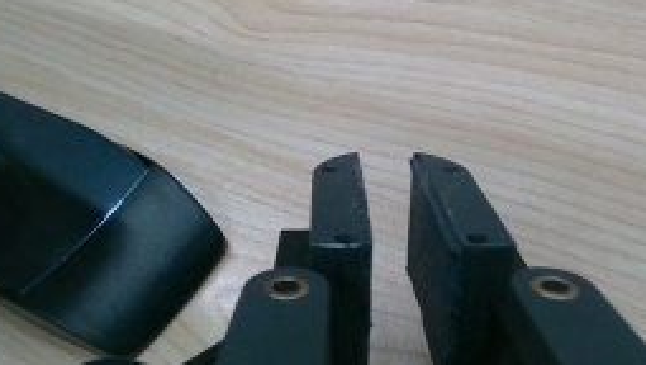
Taking depth into account, what's the distance between the point at x=165, y=249 and the point at x=330, y=135? Answer: 0.059 m.
Taking depth into account, what's the distance between the point at x=449, y=333 and the point at x=431, y=224? Answer: 0.016 m.
Taking depth into account, what's the distance between the point at x=500, y=115 and the point at x=105, y=292? Answer: 0.115 m.
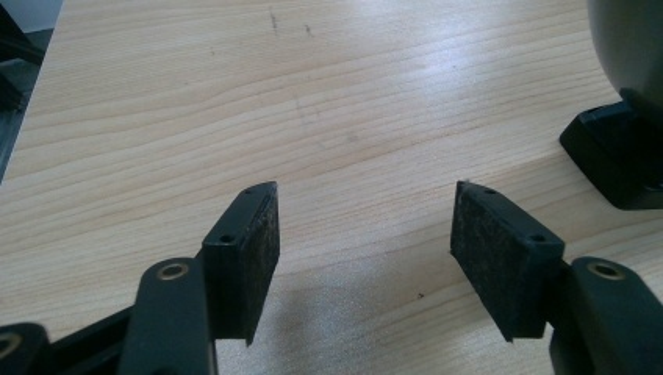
Taking depth into account, what's the distance between the point at x=559, y=172 and the point at x=229, y=149? Answer: 0.155 m.
Taking depth into account, what's the distance between the point at x=443, y=128 and the point at x=277, y=289? Answer: 0.111 m.
Taking depth into account, what's the distance between the point at x=637, y=230 and the point at x=116, y=266? Answer: 0.209 m.
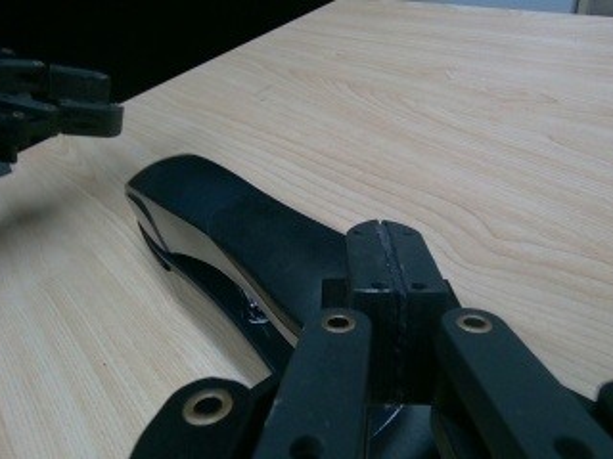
Taking depth into account, what's the distance between the point at x=4, y=320 and the point at x=420, y=389? Answer: 0.283 m.
Taking depth into account, what's the distance between the point at x=246, y=324 and the point at x=550, y=56? Answer: 0.370 m.
Taking depth into account, what's the distance between the point at x=420, y=228 and the point at x=590, y=94? Answer: 0.200 m.
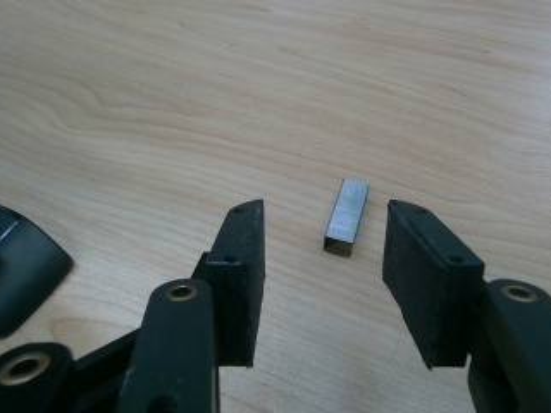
Taking depth into account, what's the distance between the point at x=488, y=54 and the point at x=264, y=331? Answer: 0.253 m.
Taking depth into account, what's the distance between the point at x=171, y=191 and the point at x=328, y=329? Answer: 0.102 m.
Taking depth into account, what's the distance between the point at x=241, y=393 and the point at x=546, y=109? Answer: 0.236 m.
